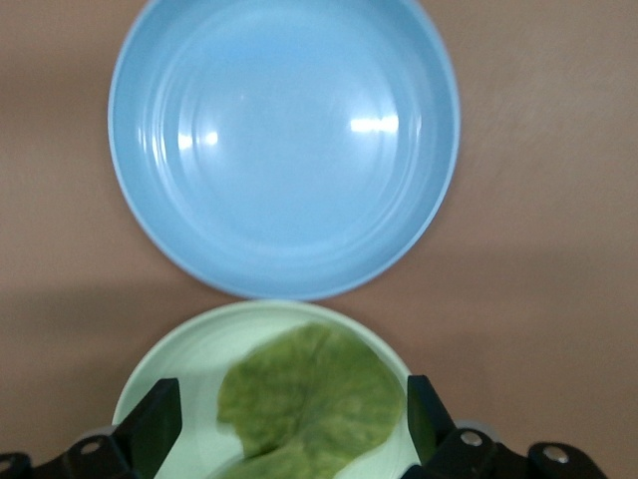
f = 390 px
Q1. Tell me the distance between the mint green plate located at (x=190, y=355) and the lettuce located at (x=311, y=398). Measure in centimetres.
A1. roughly 8.0 cm

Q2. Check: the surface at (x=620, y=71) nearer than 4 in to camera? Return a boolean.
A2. false

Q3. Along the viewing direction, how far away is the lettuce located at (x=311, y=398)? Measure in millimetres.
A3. roughly 241 mm

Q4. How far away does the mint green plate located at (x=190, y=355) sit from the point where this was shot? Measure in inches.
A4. roughly 9.4 in

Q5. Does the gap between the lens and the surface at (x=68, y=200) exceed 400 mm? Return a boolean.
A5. false

